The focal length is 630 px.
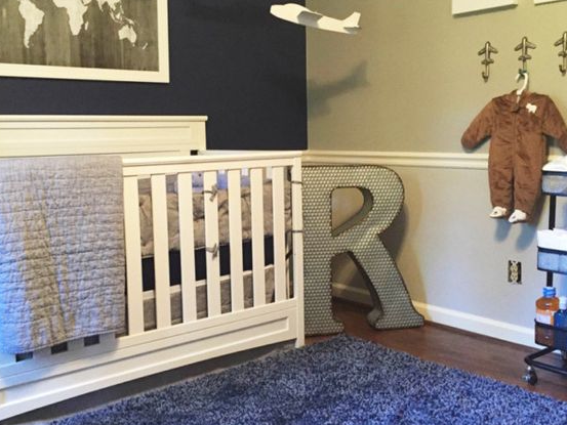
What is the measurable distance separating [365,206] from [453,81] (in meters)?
0.74

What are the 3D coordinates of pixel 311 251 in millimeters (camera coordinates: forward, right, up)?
(2985, 129, -183)

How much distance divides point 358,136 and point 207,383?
171 centimetres

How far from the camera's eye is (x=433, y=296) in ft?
10.6

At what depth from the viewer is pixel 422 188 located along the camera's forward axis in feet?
10.6

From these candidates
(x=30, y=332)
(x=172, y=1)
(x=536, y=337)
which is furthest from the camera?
(x=172, y=1)

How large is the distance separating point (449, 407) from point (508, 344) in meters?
0.86

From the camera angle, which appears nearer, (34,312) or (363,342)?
(34,312)

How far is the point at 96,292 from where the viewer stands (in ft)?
6.81

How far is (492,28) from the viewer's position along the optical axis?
284 centimetres

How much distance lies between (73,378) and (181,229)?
2.09 ft

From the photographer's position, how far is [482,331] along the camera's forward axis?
3.03 metres

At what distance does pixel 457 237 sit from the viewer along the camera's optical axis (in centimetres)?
310

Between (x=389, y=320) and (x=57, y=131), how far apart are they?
179 centimetres

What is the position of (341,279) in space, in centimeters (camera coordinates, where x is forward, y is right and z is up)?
(370, 34, -39)

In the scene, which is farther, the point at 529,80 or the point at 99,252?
the point at 529,80

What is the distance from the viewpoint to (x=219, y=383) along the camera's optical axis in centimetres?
237

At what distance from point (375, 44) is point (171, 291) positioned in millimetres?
1790

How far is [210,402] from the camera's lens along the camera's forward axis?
7.21ft

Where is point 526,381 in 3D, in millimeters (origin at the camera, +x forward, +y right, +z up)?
(2450, 916, -638)

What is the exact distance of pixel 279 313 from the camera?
272 cm

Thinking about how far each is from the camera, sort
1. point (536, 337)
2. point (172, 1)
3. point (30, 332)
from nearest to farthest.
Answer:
point (30, 332) → point (536, 337) → point (172, 1)
